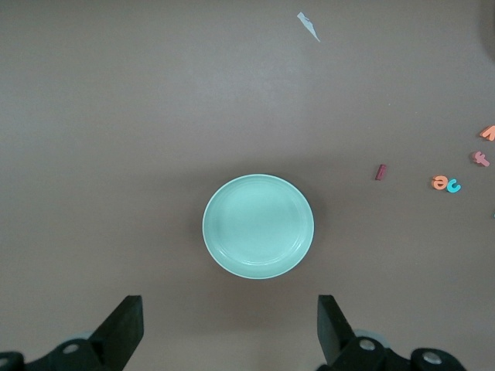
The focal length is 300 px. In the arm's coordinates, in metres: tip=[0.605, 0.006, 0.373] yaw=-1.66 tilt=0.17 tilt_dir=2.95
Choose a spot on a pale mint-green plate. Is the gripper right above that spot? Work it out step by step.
Pale mint-green plate: pixel (258, 223)
Where the gripper would land: (247, 169)
Offset right in the picture ≈ 0.019 m
Offset up in the picture ≈ -0.100 m
Picture right, in the arm's axes = (cos(yaw), sin(yaw)) = (cos(-1.66), sin(-1.66)) = (-0.089, -0.996)
Picture up, in the arm's axes = (-sin(yaw), cos(yaw)) = (0.996, -0.089)
Move = offset right * picture right + offset up * picture up = 0.019 * (-0.089, -0.996) + (-0.100) * (0.996, -0.089) = (-0.101, -0.010) m
New position = tip + move = (0.605, 0.006) + (-0.101, -0.010) = (0.504, -0.004) m
Distance to move = sqrt((-0.101)^2 + (-0.010)^2) = 0.101 m
Lined up (within 0.02 m)? 0.101 >= 0.02, so no
